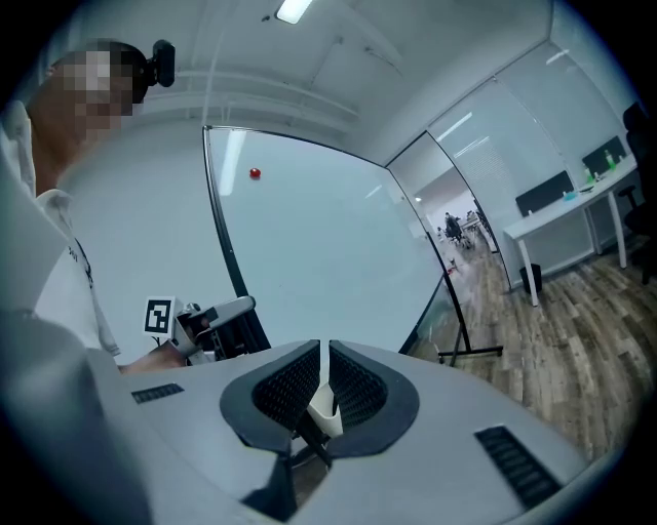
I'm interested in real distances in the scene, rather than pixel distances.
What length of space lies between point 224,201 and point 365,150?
2.695 m

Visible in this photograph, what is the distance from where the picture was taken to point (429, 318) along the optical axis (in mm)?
1748

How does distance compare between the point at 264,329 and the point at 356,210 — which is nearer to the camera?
the point at 264,329

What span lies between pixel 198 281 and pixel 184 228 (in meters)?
0.411

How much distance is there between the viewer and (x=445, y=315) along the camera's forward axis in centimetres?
179.2

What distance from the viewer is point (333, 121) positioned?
190.2cm

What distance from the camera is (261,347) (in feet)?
0.813

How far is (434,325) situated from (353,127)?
3313mm

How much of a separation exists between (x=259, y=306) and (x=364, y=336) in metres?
0.307

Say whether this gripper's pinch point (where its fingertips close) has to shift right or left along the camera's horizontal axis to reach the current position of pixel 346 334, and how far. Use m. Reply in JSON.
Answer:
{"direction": "right", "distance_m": 0.058}

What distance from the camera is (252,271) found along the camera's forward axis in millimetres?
310

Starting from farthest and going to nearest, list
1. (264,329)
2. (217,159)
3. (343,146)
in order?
(343,146), (217,159), (264,329)

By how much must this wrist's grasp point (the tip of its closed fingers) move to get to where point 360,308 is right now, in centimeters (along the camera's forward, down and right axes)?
(35.2, 9.1, 11.0)

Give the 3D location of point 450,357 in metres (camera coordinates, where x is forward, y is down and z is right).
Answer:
(1.095, 0.907, 1.158)

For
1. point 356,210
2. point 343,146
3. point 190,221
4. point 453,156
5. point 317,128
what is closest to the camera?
point 356,210

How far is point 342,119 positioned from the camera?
2020 millimetres

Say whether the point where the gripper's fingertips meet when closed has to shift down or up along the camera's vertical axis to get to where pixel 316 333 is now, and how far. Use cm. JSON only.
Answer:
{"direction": "down", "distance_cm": 11.7}

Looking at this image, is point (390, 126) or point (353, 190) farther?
point (390, 126)

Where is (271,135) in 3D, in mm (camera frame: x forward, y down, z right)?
(489, -491, -218)

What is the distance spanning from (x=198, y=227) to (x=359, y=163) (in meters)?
1.183

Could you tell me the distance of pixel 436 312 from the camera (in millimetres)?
1818

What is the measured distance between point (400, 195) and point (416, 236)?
0.360 meters

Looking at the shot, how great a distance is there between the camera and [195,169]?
99.0 cm

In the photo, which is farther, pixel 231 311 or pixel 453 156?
pixel 453 156

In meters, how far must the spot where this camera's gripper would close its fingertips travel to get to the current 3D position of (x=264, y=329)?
0.224

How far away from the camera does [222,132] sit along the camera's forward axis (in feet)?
1.208

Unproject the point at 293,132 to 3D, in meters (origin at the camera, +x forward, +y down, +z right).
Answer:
(1.829, -1.854, -0.492)
